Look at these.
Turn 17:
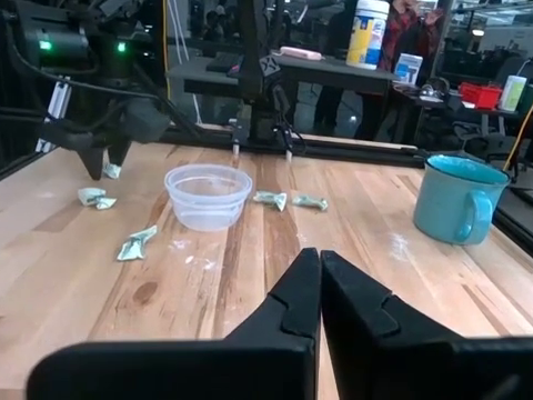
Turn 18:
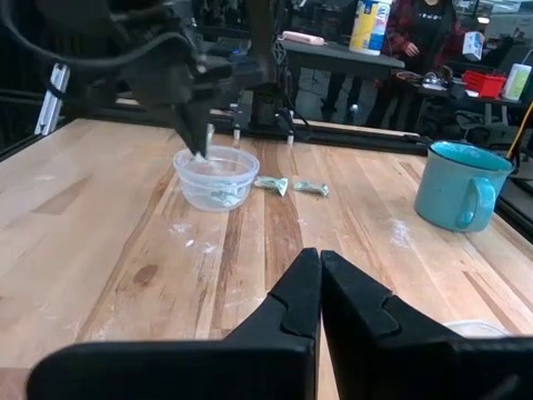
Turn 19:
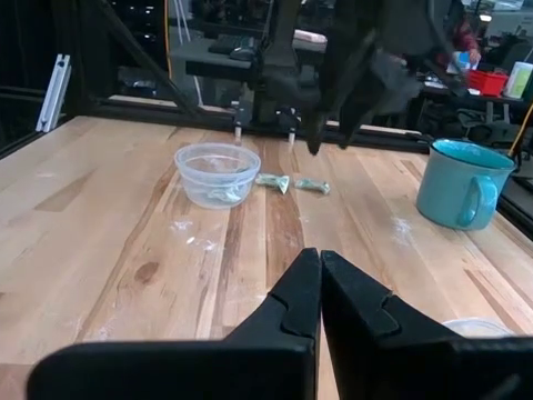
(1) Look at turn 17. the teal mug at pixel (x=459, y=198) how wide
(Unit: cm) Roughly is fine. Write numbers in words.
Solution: Nine centimetres
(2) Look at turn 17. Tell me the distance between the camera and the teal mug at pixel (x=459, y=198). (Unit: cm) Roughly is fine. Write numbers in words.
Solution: Forty-six centimetres
